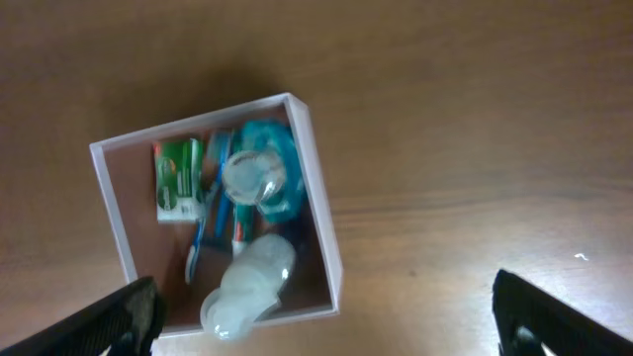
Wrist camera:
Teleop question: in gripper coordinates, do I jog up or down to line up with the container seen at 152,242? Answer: down
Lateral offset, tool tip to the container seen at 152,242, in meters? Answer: 0.182 m left
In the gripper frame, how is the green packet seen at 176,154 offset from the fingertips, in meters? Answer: 0.148 m left, 0.049 m down, 0.247 m forward
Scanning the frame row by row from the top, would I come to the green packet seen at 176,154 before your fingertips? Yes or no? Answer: yes
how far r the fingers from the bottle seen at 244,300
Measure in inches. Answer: roughly 6.8 in
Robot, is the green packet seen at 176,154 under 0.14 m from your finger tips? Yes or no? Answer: no
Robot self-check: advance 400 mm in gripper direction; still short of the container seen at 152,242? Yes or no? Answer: no
